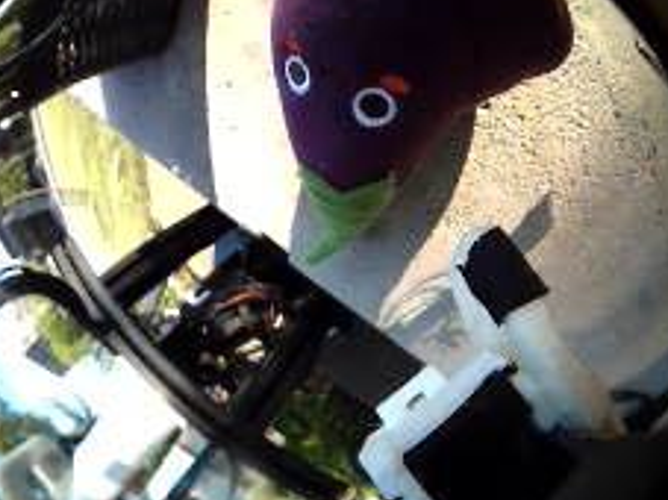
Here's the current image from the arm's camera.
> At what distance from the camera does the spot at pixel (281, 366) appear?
Approx. 0.243 m.
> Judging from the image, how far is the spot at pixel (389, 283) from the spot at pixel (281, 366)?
Approx. 0.165 m.
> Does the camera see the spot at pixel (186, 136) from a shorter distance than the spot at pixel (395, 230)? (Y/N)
N.
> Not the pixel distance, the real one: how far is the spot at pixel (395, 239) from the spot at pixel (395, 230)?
Approx. 0.008 m.
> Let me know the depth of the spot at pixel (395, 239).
Approx. 0.165 m.
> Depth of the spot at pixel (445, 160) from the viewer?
Approx. 0.119 m.
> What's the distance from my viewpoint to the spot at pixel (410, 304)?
Approx. 0.195 m.
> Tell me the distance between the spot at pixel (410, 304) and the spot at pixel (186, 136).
Approx. 0.280 m.
